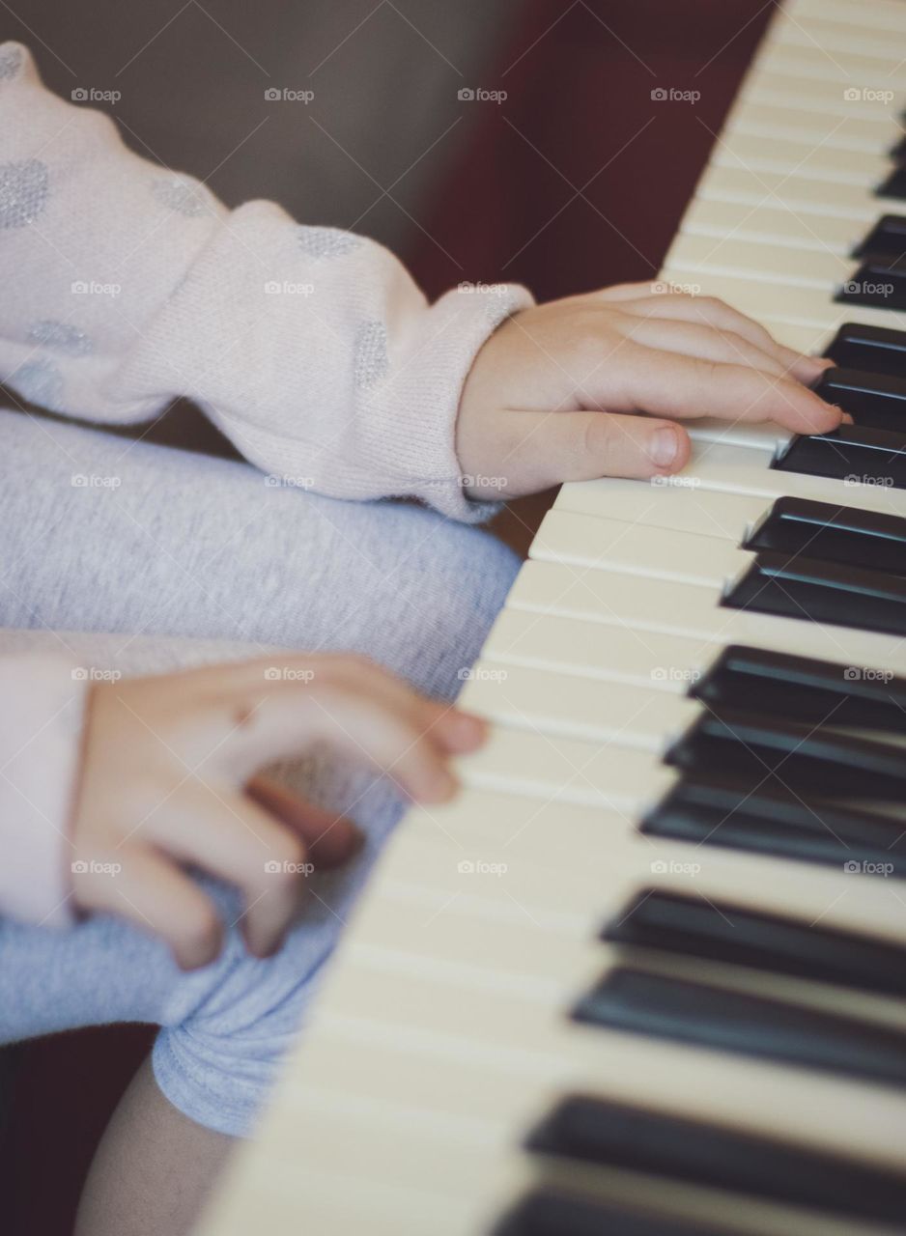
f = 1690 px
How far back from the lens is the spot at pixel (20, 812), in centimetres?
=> About 34.6 centimetres.
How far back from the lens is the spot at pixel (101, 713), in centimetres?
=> About 36.4 centimetres.
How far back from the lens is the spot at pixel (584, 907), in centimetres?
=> About 31.9 centimetres.
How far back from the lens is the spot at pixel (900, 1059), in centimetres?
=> About 30.2 centimetres.
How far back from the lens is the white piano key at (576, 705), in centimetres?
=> About 35.3 centimetres.
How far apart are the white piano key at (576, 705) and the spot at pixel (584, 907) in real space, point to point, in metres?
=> About 0.050 metres.
